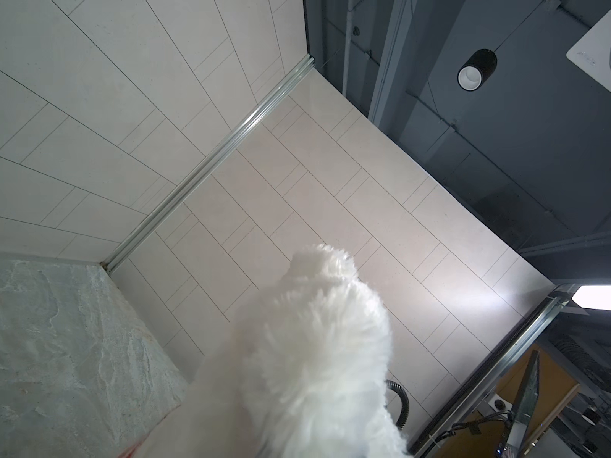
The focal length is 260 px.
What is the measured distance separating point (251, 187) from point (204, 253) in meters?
0.254

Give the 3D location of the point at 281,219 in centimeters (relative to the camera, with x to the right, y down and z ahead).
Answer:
(-8.0, -2.6, 84.6)

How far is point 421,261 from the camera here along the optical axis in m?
0.776

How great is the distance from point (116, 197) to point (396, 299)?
2.791 ft

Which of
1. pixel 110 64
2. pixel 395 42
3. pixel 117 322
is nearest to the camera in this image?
pixel 110 64

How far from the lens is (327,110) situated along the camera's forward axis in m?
0.901

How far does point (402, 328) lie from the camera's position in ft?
2.441

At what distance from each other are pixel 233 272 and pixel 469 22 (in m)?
2.585

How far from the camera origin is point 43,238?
25.52 inches

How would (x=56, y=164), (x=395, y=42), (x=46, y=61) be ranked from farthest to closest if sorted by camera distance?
(x=395, y=42) > (x=56, y=164) > (x=46, y=61)

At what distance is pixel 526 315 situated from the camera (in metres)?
0.710

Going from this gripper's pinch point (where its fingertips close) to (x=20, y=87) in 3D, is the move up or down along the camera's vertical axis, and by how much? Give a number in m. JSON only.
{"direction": "up", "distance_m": 0.279}

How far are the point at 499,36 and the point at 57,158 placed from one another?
9.010 ft

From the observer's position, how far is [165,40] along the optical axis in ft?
1.842

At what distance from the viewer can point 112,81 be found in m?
0.542

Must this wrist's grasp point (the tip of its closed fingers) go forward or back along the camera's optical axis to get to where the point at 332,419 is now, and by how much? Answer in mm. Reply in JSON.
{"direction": "back", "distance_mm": 28}

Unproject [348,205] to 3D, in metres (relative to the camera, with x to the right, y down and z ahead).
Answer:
(0.138, -0.066, 0.834)

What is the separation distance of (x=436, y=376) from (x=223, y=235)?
76.3 cm

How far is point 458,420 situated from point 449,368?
0.389ft

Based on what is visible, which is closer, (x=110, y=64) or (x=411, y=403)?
(x=110, y=64)

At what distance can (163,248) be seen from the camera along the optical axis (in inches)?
33.98

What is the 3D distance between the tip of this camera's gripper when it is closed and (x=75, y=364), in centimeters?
65.3

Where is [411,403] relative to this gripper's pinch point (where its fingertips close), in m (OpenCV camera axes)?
(0.303, 0.411, 0.610)

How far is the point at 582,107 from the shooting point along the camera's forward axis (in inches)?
73.62

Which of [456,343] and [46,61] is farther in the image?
[456,343]

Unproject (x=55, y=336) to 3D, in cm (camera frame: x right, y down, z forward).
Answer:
(-51.5, 20.7, 52.1)

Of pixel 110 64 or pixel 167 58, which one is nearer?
pixel 110 64
